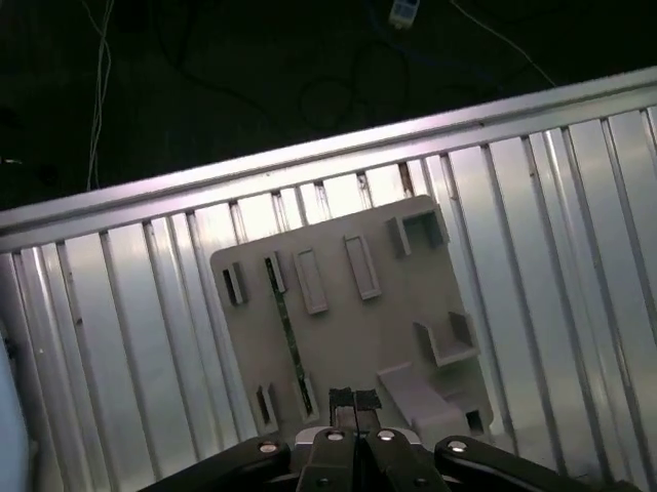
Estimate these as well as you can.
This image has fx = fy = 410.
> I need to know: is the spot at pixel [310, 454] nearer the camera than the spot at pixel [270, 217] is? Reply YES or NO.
YES
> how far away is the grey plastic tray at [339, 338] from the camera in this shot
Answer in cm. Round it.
36 cm
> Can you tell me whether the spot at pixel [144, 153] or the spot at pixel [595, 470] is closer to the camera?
the spot at pixel [595, 470]
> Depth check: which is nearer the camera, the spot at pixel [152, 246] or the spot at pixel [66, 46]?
the spot at pixel [152, 246]
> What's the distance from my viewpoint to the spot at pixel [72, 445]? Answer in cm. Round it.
36 cm
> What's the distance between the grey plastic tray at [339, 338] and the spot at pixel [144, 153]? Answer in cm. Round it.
107 cm
